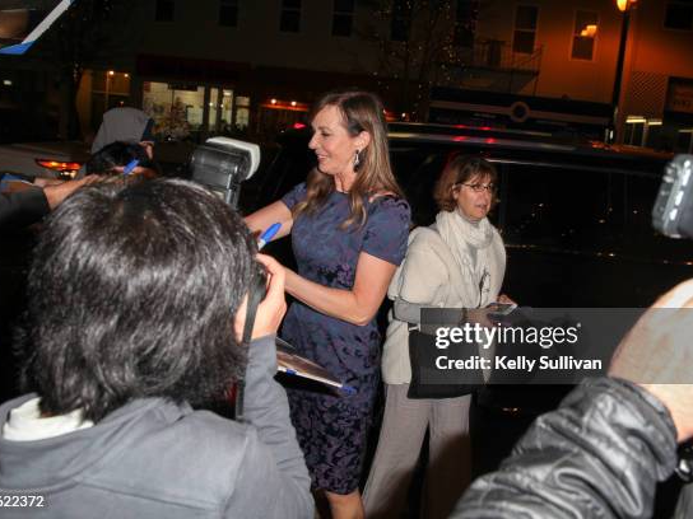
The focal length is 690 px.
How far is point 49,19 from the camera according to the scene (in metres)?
2.16

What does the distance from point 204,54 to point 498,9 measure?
10.6 m

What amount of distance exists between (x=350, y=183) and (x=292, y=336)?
0.65 meters

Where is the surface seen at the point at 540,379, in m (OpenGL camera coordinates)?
(1.08, -0.67, -3.85)

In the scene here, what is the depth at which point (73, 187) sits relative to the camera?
2.73 metres

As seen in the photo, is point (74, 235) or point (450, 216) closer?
point (74, 235)

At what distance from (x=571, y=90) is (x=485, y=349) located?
73.3 ft

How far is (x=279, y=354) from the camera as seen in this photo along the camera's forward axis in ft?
6.37

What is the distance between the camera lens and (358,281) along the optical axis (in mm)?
2525

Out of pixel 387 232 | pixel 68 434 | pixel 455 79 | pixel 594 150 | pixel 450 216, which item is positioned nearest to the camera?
pixel 68 434

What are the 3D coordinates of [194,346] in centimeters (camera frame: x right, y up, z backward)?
(-27, -15, -122)

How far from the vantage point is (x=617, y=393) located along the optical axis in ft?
3.05

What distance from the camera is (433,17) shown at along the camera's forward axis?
22454mm

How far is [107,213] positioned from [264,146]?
22036mm

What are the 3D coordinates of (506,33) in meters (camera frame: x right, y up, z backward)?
(5.41, 7.66, -23.49)

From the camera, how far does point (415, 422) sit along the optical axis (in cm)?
307

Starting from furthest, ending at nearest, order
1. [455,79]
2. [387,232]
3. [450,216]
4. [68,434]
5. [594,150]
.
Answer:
[455,79]
[594,150]
[450,216]
[387,232]
[68,434]

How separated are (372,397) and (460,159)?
4.24 ft

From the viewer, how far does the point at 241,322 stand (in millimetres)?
1371

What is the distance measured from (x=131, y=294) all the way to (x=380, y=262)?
57.9 inches

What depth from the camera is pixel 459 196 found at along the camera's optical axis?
3267 millimetres

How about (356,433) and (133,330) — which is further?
(356,433)

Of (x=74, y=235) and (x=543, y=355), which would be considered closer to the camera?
(x=74, y=235)
